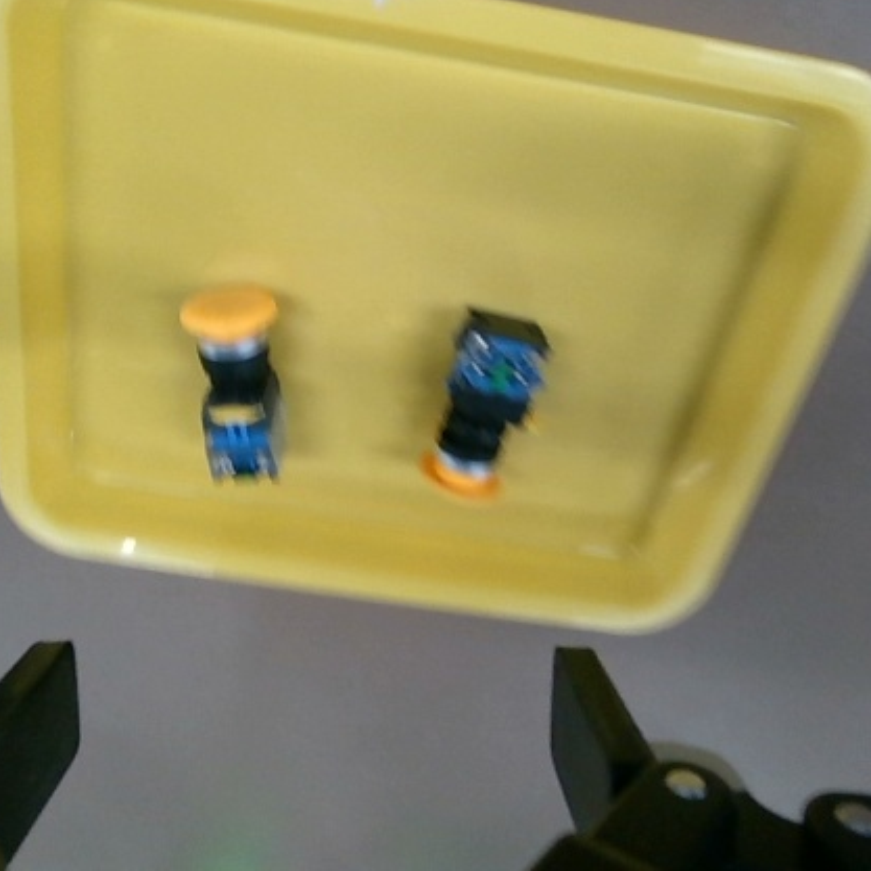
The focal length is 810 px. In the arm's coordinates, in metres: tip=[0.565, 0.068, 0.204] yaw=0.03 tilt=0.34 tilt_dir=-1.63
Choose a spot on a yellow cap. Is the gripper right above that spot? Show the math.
Yellow cap: at (226, 316)
Going straight down, the gripper lands at: (360, 302)
Error right in the picture: about -0.053 m
Error up in the picture: about 0.004 m
Picture right, in the arm's axes = (cos(yaw), sin(yaw)) = (cos(0.03), sin(0.03)) = (1.000, 0.030)
Picture up, in the arm's axes = (-sin(yaw), cos(yaw)) = (-0.030, 1.000)
Move = error right * picture right + error up * picture up = -0.053 * (1.000, 0.030) + 0.004 * (-0.030, 1.000) = (-0.053, 0.002) m
Target = tip + move = (0.565, 0.068) + (-0.053, 0.002) = (0.512, 0.070) m
Distance to move = sqrt((-0.053)^2 + 0.002^2) = 0.053 m
Lined up (within 0.02 m)? 0.053 >= 0.02, so no
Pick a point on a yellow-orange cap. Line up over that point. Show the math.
Yellow-orange cap: at (477, 485)
Going straight down, the gripper lands at: (360, 302)
Error right in the picture: about 0.051 m
Error up in the picture: about -0.076 m
Picture right, in the arm's axes = (cos(yaw), sin(yaw)) = (cos(0.03), sin(0.03)) = (1.000, 0.030)
Picture up, in the arm's axes = (-sin(yaw), cos(yaw)) = (-0.030, 1.000)
Move = error right * picture right + error up * picture up = 0.051 * (1.000, 0.030) + (-0.076) * (-0.030, 1.000) = (0.053, -0.074) m
Target = tip + move = (0.565, 0.068) + (0.053, -0.074) = (0.618, -0.006) m
Distance to move = sqrt(0.053^2 + (-0.074)^2) = 0.091 m
Lined up to begin with (within 0.02 m)? 0.091 >= 0.02, so no
